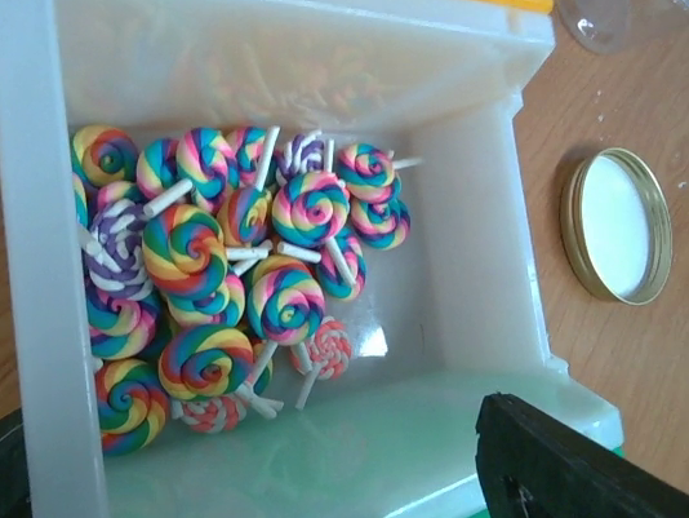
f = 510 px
Compared with the jaws, the white bin seen at <21, 193> is off to the left.
In end-effector coordinates, the vertical delta from the gripper's pointing axis to the white bin seen at <21, 193> is 5 centimeters up.
